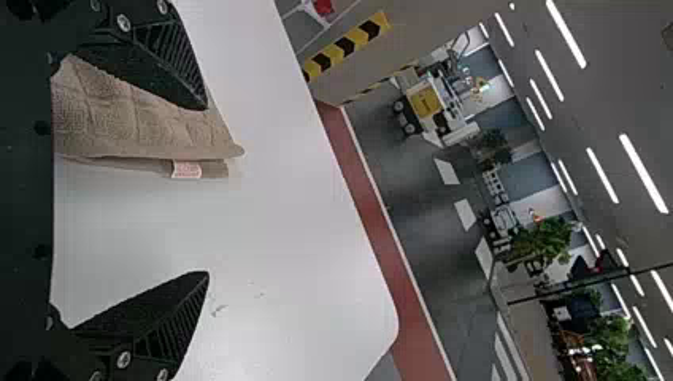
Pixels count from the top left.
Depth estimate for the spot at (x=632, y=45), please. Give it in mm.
3688 mm
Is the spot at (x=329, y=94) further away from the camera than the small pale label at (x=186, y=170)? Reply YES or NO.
YES
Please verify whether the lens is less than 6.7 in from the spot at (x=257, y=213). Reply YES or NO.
NO
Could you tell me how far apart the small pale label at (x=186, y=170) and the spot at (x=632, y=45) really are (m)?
4.953 m
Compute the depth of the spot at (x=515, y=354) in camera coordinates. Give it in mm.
5254 mm
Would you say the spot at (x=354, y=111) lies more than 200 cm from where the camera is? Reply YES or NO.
YES
